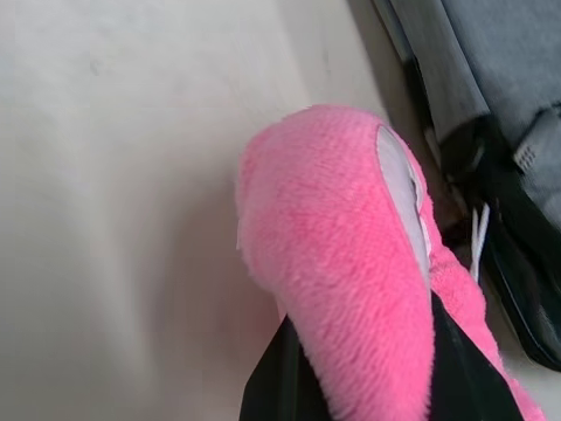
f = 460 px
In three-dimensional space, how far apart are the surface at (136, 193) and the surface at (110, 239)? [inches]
0.6
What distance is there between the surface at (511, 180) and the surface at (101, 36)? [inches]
5.2
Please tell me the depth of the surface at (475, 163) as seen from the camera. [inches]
5.6
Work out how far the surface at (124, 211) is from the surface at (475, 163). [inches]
4.2
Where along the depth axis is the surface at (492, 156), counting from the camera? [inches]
5.5
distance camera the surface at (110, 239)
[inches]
4.9
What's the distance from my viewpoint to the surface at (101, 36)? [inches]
5.7
